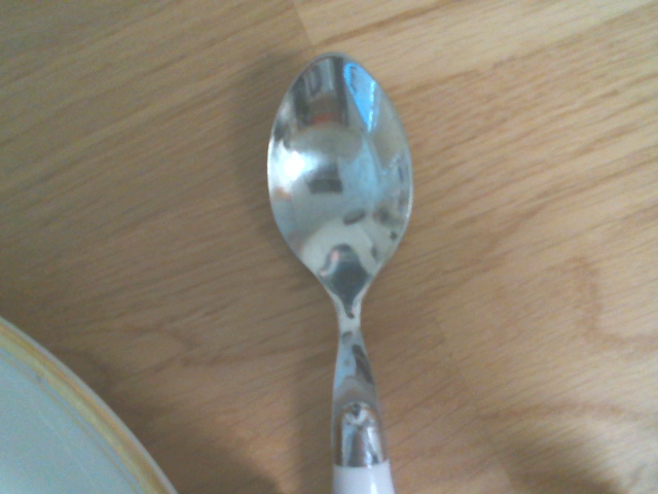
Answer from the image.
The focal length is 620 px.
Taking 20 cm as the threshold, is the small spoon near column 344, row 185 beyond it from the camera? Nope
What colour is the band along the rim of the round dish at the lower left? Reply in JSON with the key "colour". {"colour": "yellow"}
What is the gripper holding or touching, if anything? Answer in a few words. Nothing; no gripper is visible
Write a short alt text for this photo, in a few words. Shiny metal spoon on a wooden surface
